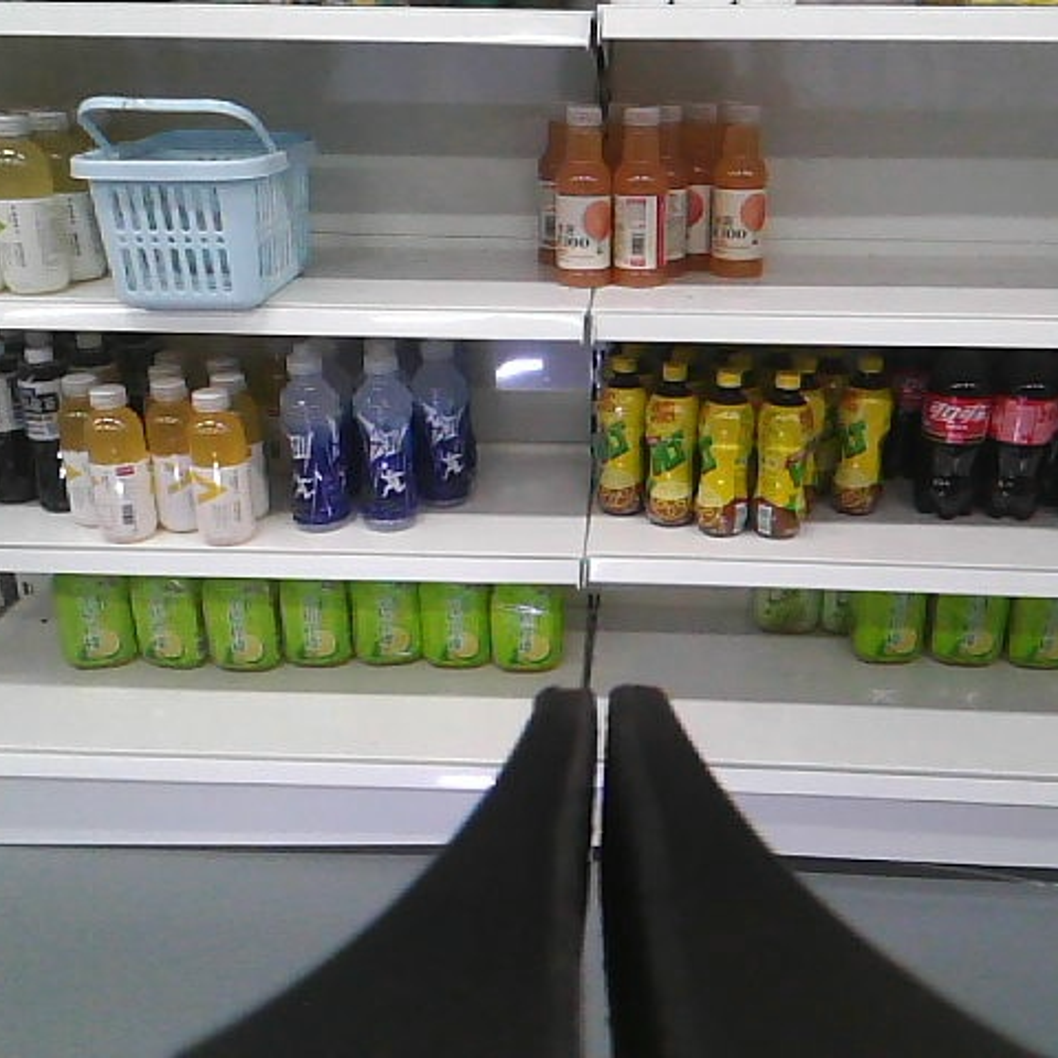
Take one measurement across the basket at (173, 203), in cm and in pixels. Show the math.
Actual size: about 24.4 cm
Opposite edges: (94, 202), (308, 207)
Size in the image = sqrt((308 - 94)^2 + (207 - 202)^2) = 214 px
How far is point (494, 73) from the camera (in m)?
1.406
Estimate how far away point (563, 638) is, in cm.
153.3
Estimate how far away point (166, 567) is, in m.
1.303
